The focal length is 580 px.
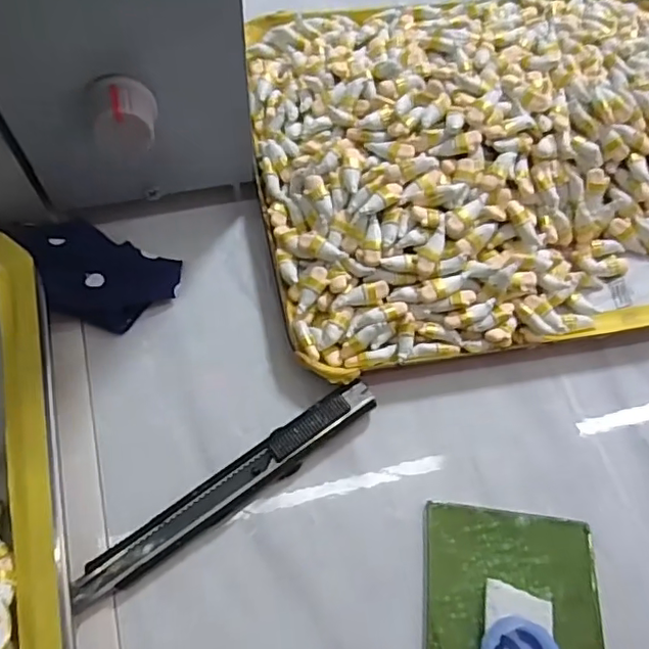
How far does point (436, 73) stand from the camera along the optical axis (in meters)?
0.271

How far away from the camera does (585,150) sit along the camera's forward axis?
26.7cm

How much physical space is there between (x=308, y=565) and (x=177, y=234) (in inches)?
6.10

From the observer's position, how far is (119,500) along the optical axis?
22.2 centimetres

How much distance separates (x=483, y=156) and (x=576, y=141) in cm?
4.7

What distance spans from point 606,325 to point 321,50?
0.623 ft

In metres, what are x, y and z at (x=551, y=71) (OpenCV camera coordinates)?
(0.107, -0.118, 0.280)

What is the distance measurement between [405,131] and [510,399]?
124 millimetres

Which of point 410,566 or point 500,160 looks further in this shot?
point 500,160

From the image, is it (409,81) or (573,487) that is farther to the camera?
(409,81)

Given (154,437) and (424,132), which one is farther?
(424,132)

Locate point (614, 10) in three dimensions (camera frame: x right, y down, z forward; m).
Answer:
(0.159, -0.171, 0.328)

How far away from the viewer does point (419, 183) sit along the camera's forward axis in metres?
0.253

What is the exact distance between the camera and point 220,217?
277mm

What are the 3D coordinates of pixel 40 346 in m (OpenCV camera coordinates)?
(-0.109, 0.009, 0.225)

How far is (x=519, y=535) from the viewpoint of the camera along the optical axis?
0.219 meters

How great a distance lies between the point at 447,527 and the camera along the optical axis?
8.66 inches

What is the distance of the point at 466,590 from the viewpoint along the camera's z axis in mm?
210

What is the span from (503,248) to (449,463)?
95 millimetres

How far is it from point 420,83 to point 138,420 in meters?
0.192

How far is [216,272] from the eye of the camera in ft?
0.869
